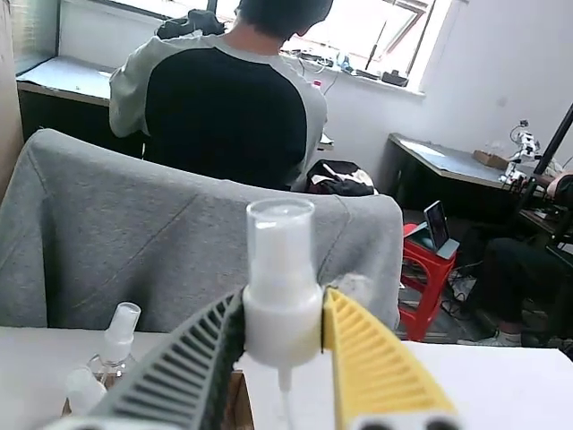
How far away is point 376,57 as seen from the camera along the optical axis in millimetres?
2216

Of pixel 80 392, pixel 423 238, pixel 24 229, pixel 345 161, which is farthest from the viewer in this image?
pixel 345 161

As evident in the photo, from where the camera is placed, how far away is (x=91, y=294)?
1.656 feet

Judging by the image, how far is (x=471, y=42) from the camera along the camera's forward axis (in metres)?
2.277

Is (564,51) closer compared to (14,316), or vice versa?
(14,316)

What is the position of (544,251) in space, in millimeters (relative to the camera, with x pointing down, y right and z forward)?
(149, 1110, 1751)

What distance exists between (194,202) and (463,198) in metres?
2.110

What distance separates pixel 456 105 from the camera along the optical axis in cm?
242.4

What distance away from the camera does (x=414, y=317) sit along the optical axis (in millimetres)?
1741

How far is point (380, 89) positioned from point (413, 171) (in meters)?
0.516

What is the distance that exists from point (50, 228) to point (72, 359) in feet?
0.500

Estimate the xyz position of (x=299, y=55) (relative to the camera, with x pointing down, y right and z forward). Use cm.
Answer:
(-83.5, 6.1, 210.7)

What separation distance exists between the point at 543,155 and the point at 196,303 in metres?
2.190

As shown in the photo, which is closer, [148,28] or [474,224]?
[148,28]

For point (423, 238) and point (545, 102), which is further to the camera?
point (545, 102)

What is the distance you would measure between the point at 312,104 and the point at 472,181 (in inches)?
58.25

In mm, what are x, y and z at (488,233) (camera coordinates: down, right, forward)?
(91, 1088, 2199)

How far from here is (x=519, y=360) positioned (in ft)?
2.074

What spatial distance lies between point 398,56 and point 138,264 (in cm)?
214.5

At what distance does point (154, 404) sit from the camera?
79mm

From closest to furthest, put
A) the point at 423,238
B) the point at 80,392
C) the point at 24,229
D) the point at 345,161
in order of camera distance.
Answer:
the point at 80,392 < the point at 24,229 < the point at 423,238 < the point at 345,161

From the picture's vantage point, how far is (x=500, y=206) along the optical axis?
7.557 ft

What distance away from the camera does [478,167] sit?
2.258 meters
